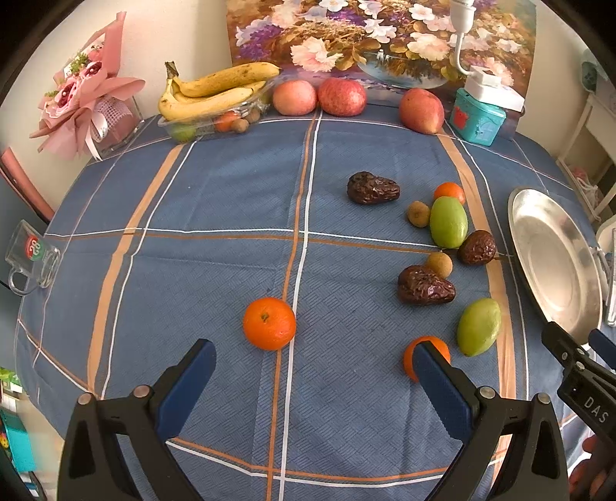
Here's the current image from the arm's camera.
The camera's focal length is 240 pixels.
Would a gripper entering from the left border of the photo reach the teal box seen at (477, 120) sooner than one entering from the right border?
=> no
With pixel columns counted from the left edge, is the centre column minus the teal box seen at (477, 120)'s column negative or positive?
=> negative
